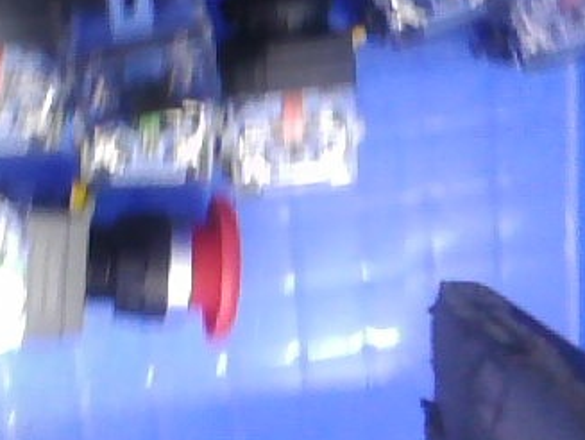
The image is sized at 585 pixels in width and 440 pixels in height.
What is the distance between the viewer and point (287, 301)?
0.864ft

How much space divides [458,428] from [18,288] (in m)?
0.128

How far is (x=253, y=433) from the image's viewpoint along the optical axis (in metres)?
0.272

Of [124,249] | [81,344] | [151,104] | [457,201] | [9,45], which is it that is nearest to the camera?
[151,104]

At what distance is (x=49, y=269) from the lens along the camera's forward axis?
0.210m

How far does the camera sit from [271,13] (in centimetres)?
21.0

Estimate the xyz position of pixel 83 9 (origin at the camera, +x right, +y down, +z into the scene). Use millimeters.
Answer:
(-40, -40, 163)

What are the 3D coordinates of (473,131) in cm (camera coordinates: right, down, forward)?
(5.3, -2.7, 26.9)

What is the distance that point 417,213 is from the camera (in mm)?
269

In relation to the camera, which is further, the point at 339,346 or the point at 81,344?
the point at 339,346

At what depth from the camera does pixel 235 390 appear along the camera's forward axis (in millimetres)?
267

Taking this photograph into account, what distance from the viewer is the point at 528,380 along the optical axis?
3.72 inches

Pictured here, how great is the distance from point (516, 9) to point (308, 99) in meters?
0.061

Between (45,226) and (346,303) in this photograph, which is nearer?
(45,226)

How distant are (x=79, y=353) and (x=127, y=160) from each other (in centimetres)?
6.9

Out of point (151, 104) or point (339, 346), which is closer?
point (151, 104)

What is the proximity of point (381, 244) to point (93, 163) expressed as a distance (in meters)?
0.097

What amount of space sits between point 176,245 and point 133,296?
0.017m

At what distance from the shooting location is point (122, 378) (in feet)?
0.840

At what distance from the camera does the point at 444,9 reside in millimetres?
226

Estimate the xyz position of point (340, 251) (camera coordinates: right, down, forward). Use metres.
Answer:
(0.014, 0.009, 0.264)

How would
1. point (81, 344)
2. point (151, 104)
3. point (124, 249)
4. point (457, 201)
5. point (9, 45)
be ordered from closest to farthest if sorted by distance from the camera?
point (151, 104) < point (9, 45) < point (124, 249) < point (81, 344) < point (457, 201)

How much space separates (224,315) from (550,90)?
4.87 inches
